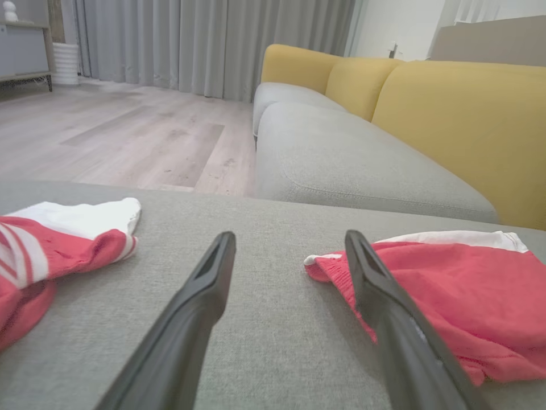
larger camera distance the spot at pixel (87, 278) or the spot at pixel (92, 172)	spot at pixel (92, 172)
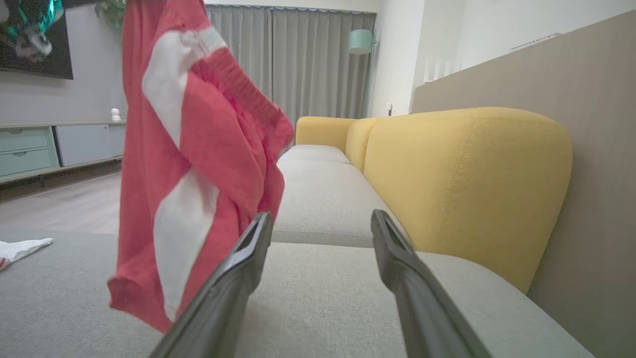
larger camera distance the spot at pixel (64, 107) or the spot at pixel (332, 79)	spot at pixel (332, 79)
